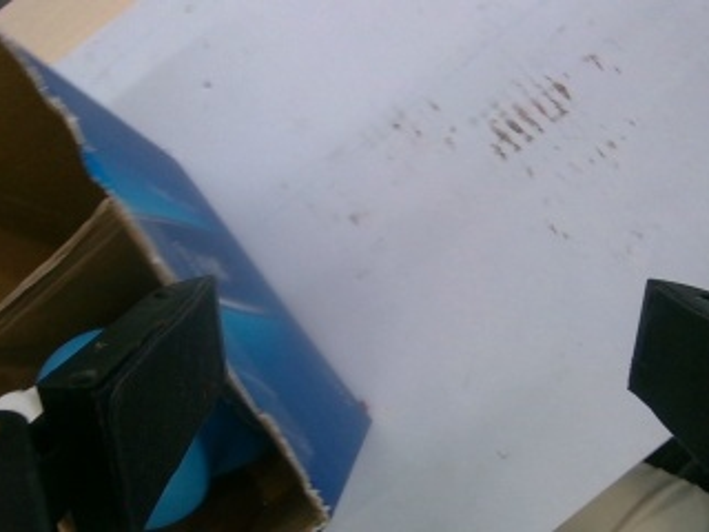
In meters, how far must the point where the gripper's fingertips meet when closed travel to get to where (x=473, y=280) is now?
0.238

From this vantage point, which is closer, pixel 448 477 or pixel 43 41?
pixel 448 477

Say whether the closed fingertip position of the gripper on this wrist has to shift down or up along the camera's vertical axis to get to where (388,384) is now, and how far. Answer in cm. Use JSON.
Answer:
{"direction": "down", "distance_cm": 7.7}

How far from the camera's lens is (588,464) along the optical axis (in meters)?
0.319

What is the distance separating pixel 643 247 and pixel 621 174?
0.055 meters

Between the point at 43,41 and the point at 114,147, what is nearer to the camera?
the point at 114,147

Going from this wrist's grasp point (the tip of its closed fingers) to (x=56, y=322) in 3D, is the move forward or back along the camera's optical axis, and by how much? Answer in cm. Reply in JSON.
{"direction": "forward", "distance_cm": 11.5}

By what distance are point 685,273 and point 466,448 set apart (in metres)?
0.198

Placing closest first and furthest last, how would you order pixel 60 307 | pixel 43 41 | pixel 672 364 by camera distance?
pixel 672 364
pixel 60 307
pixel 43 41

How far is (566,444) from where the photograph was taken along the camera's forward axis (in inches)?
12.65

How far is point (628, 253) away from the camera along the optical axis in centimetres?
33.1

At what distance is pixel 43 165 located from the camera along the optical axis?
0.931 ft

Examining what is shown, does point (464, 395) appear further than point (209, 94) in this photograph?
No

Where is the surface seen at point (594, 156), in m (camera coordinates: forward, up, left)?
(0.340, 0.080, -0.175)

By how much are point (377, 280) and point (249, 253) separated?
0.097m

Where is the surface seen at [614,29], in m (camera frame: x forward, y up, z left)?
(0.347, 0.176, -0.195)

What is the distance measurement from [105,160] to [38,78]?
1.65 inches

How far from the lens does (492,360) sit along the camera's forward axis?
33.2cm

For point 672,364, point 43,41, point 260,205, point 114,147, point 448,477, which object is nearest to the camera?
point 672,364

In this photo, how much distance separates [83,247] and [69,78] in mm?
262

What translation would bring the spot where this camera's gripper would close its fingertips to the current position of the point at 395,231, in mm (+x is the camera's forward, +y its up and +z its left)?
(237, 32, -14)

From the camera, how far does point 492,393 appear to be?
329 millimetres

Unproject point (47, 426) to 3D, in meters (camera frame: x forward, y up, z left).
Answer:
(0.062, -0.020, 0.039)

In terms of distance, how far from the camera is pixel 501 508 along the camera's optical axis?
320 millimetres

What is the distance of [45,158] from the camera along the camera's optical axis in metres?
0.281

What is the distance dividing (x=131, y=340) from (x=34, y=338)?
0.189m

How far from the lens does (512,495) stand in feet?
1.052
